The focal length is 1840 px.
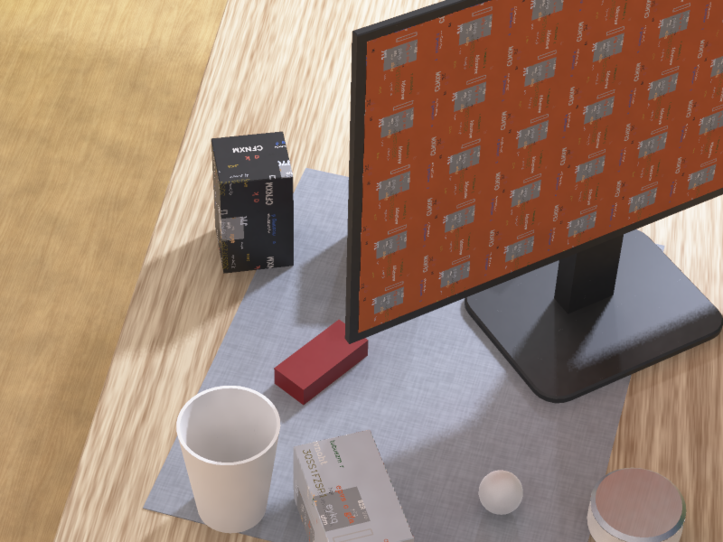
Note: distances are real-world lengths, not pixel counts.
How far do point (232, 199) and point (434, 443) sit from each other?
0.313 m

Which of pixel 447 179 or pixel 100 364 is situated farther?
pixel 100 364

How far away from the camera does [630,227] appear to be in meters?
1.770

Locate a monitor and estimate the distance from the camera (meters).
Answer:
(536, 177), 1.643 meters

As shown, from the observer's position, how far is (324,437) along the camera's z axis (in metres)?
1.724

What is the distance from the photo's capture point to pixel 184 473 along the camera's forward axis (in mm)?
1690

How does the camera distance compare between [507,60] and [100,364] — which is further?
[100,364]

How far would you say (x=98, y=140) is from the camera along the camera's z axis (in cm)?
294.4

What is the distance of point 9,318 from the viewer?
8.746ft

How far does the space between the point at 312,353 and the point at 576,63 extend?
1.305 ft

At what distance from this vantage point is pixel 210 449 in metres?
1.652

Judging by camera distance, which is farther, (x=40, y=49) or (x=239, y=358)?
(x=40, y=49)

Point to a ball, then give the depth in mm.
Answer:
(501, 492), 1638 mm

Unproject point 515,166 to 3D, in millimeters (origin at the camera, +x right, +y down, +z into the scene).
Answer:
(135, -92, 1618)

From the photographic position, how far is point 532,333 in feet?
5.939

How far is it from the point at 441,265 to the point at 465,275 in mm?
38

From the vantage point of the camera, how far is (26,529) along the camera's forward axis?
2401 mm

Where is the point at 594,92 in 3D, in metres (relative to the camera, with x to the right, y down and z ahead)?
(0.203, -0.156, 1.607)

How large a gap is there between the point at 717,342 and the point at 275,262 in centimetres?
45.0
